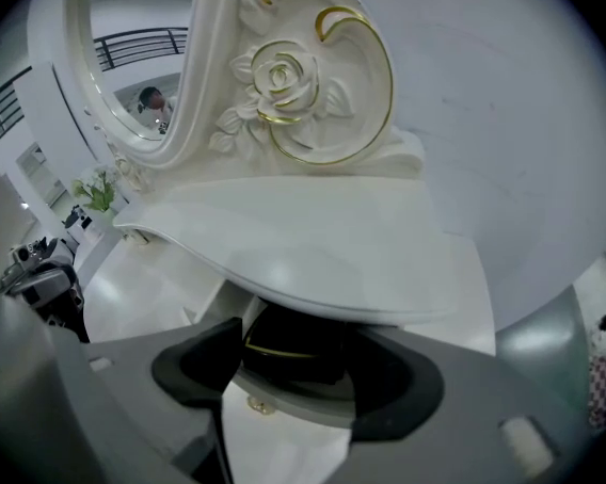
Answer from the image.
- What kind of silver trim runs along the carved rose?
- The trim is gold, not silver.
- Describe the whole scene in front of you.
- Your gripper is reaching toward an open drawer in a white dressing table, with a dark object with a gold-coloured stripe between the jaws. Above the drawer is a curved white shelf, and behind it a carved rose decoration with gold trim beside a mirror. Green leaves with pale flowers and some metallic equipment can be seen to the left.
- Check which of the point at (362, 157) and the point at (371, 299) is farther from the camera.
- the point at (362, 157)
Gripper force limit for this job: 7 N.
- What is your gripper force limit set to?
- 7 N
- How far off is the shelf located at (323, 256) from whoever took this picture, in m? A rough figure will do.
- around 0.10 m
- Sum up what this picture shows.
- A gripper holds its jaws around a dark object at an open drawer of an ornate white dressing table with a mirror.
